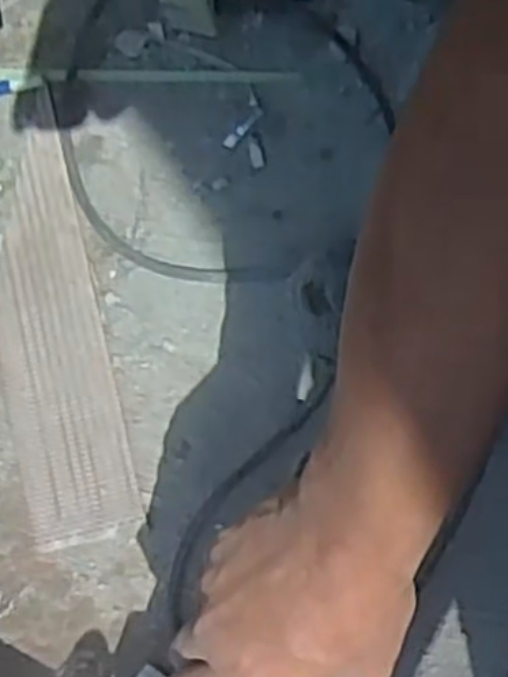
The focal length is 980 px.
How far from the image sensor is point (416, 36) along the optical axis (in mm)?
761

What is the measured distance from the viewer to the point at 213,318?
2.286ft

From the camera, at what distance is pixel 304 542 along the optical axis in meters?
0.42

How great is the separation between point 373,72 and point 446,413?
1.441 feet

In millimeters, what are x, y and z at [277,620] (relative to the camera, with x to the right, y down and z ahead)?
(10, 122, 414)

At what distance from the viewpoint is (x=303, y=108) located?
2.479ft

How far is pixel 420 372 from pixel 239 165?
1.310 ft

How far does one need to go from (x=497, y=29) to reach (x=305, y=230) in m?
0.42

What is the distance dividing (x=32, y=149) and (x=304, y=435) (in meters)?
0.29

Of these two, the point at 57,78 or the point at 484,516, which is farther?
the point at 57,78

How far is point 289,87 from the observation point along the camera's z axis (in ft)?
2.51

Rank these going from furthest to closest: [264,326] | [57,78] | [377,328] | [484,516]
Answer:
1. [57,78]
2. [264,326]
3. [484,516]
4. [377,328]

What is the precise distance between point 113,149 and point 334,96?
170 mm

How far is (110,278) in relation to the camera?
2.321ft

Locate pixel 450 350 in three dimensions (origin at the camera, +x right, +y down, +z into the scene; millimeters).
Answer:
(73, 5, 366)

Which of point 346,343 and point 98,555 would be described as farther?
point 98,555

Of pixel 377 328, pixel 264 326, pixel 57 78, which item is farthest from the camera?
pixel 57 78

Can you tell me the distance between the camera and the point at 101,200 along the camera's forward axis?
73.1 centimetres

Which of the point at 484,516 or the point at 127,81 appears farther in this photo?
the point at 127,81

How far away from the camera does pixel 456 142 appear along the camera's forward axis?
0.32 meters

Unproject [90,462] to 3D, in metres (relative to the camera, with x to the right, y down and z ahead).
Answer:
(-0.109, 0.083, 0.644)

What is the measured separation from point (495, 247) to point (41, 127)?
49.1cm

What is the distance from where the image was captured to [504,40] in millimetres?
299
